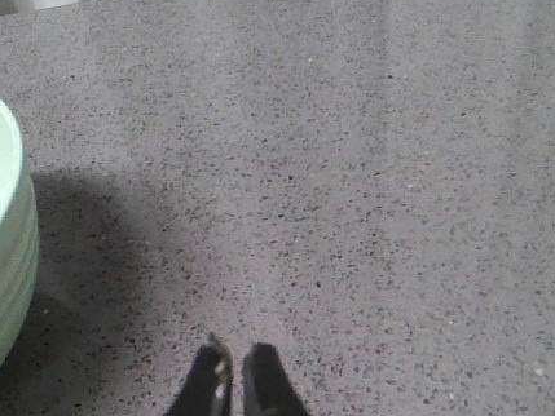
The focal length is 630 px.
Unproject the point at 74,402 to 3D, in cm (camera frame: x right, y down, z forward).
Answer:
(-8.5, 8.1, 25.9)

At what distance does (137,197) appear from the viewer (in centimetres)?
35.2

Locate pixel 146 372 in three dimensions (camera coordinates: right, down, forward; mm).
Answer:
(-56, 70, 267)

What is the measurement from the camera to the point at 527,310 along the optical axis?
0.893ft

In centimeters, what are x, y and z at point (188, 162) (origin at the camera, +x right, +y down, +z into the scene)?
(-5.3, -2.7, 37.0)

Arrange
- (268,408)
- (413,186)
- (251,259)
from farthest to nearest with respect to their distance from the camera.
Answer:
1. (413,186)
2. (251,259)
3. (268,408)

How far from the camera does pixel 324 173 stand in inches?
13.75

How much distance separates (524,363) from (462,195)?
97 mm

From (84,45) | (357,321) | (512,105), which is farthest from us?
(84,45)

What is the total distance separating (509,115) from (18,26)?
39.5cm

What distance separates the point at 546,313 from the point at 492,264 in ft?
0.10

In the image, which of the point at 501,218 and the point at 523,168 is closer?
the point at 501,218

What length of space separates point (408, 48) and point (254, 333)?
0.801 ft

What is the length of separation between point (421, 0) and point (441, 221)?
22.9 centimetres

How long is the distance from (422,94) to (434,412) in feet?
0.69

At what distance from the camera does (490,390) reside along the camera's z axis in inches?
9.73

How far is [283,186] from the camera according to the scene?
0.35 m

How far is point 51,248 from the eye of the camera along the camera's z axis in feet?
1.08

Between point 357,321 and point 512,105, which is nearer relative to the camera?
point 357,321

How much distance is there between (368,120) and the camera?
0.38 meters

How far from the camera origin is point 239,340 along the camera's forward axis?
0.901 ft

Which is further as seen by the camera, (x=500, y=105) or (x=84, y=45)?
(x=84, y=45)

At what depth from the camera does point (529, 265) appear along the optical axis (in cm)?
29.0
